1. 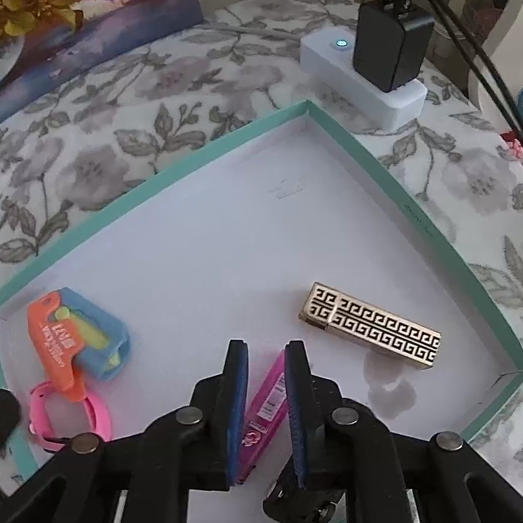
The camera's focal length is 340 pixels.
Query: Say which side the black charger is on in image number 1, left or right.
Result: Right.
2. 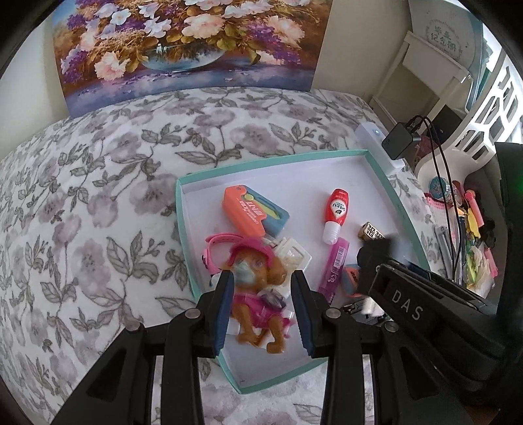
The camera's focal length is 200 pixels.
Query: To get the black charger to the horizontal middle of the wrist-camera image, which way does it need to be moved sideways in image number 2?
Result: Left.
